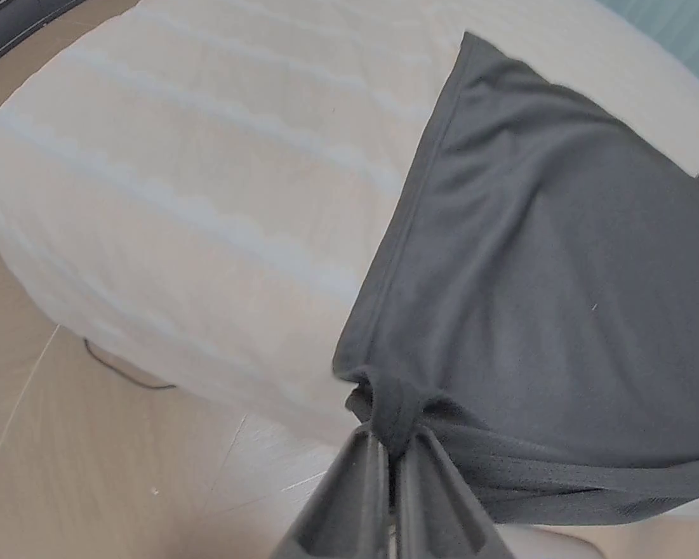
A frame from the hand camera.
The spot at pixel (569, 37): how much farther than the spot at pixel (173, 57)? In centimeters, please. About 19.0 cm.
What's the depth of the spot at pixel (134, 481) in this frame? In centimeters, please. About 44.6 cm.
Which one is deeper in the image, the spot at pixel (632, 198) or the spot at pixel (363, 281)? The spot at pixel (632, 198).
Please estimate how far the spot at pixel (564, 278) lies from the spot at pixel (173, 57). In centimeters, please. About 32.9 cm.
